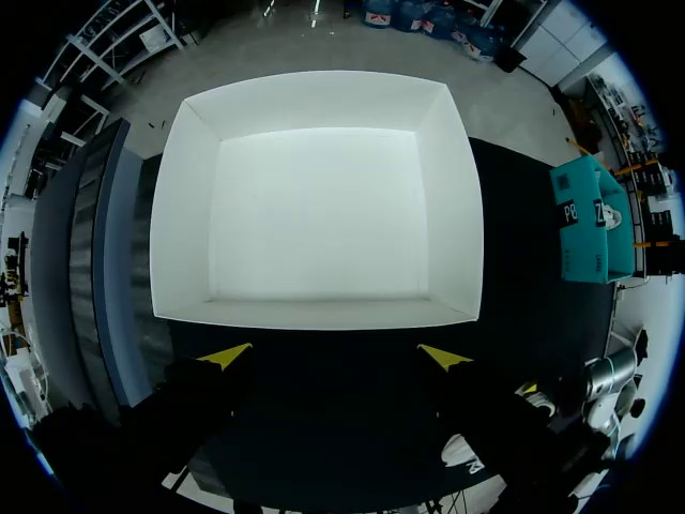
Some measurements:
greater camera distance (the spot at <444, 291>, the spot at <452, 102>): the spot at <444, 291>
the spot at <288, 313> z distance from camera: 10.4 inches
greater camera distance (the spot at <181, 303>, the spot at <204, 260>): the spot at <204, 260>
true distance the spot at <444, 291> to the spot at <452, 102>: 10.3 inches
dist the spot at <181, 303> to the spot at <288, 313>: 6.2 inches
